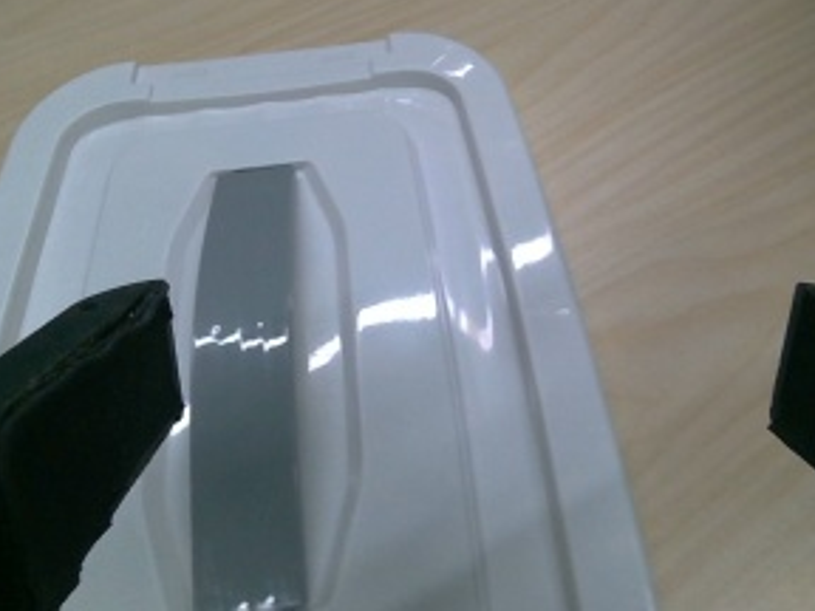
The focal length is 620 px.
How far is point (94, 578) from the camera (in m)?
0.144
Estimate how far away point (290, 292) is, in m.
0.164
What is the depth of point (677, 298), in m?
0.177
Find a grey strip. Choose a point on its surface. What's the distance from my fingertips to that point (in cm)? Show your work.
Where the fingertips would meet: at (471, 312), depth: about 11.4 cm
Grey strip: at (244, 502), depth: about 14.1 cm
Ahead = object depth - fingertip depth = 14.1 - 11.4 = 2.7 cm
Right of the fingertips: about -5.0 cm
Down from the fingertips: about 4.5 cm
Total distance = sqrt(ahead^2 + right^2 + down^2) = sqrt(2.7^2 + (-5.0)^2 + 4.5^2) = 7.2 cm
